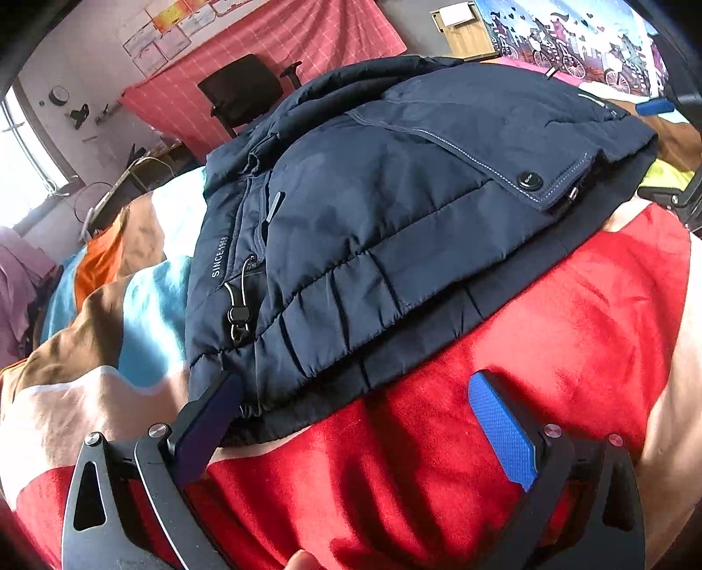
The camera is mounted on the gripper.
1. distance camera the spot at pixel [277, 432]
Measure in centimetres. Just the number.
12.3
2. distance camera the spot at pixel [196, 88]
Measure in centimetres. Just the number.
116.8
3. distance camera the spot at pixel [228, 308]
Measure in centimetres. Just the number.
14.4
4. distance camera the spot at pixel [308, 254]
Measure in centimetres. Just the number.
13.8
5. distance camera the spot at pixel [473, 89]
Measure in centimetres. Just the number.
15.0
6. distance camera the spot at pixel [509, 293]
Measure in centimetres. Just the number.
11.1
